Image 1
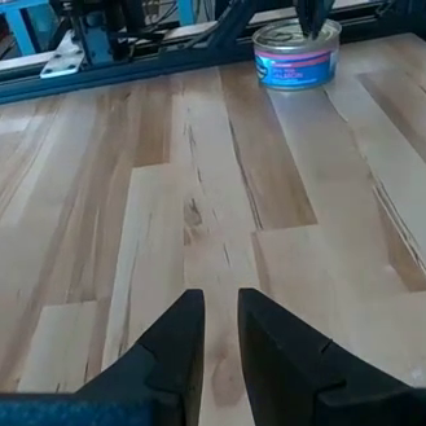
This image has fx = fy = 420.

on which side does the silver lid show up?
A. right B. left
A
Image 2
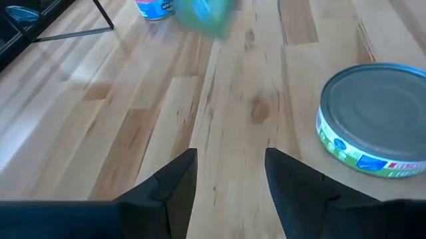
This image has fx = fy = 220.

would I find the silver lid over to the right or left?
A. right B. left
A
